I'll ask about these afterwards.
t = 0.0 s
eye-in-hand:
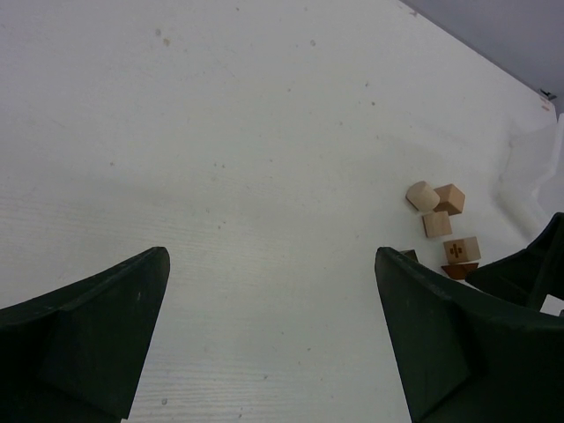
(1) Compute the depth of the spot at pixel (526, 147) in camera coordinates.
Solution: 0.572 m
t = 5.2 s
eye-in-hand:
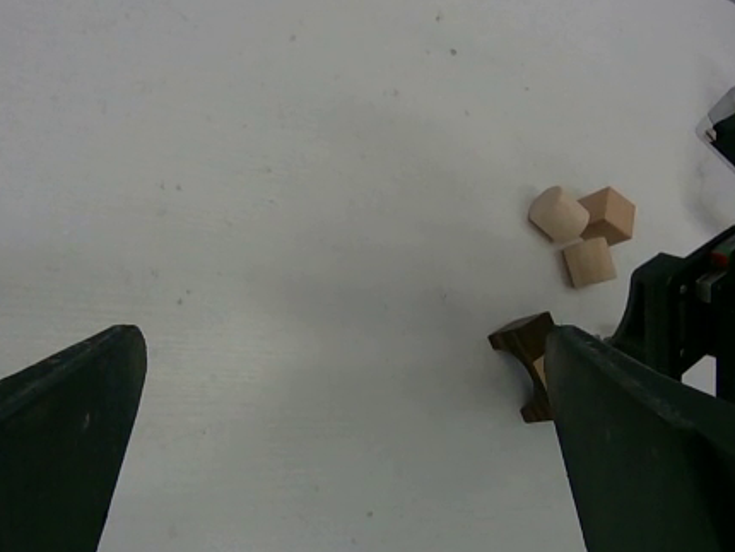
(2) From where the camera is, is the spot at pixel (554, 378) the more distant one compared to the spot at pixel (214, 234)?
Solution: no
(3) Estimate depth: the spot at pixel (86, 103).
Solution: 0.320 m
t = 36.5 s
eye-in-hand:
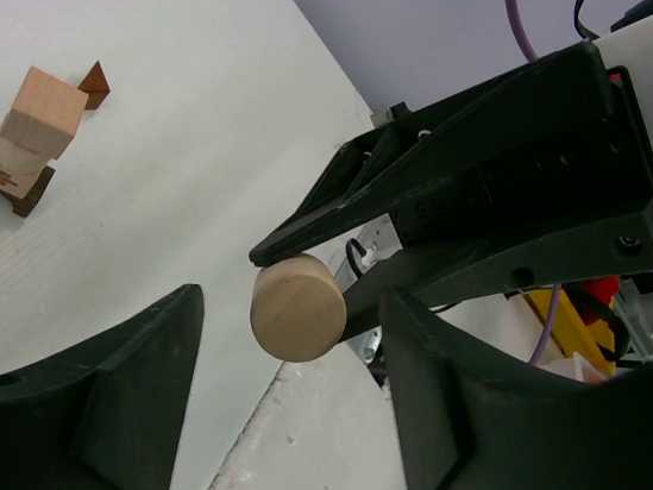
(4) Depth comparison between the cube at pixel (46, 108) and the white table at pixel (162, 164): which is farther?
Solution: the white table
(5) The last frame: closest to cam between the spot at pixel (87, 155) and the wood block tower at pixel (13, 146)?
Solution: the wood block tower at pixel (13, 146)
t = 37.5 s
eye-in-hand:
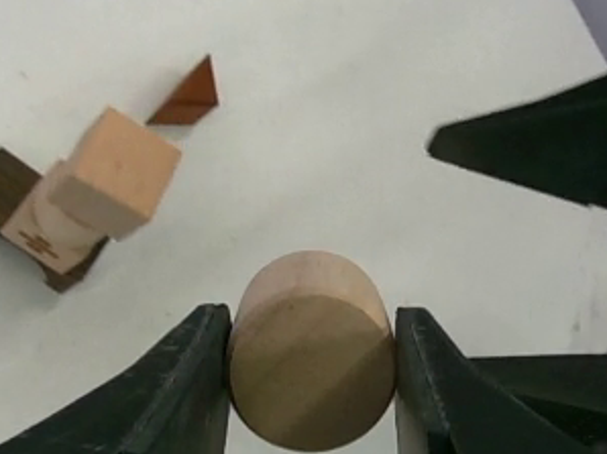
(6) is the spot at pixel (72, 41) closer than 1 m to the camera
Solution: yes
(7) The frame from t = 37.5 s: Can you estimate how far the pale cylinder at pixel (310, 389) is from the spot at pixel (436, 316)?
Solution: 0.370 m
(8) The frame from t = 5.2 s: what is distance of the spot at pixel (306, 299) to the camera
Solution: 0.355 m
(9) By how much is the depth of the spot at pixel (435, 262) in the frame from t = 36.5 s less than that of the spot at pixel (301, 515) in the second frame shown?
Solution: 0.133 m
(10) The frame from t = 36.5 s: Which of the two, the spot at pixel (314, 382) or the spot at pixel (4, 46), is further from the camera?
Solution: the spot at pixel (314, 382)
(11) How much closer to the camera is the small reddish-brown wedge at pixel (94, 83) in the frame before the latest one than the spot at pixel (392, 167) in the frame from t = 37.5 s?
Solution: 0.147 m
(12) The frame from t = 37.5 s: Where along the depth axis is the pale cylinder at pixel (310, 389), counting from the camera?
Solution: 0.135 m
